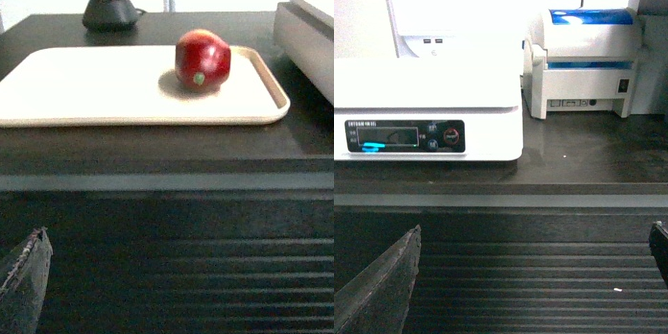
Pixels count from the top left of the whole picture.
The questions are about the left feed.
Give the distance from the end effector fingertips to the beige tray at x=132, y=87.
=> 363mm
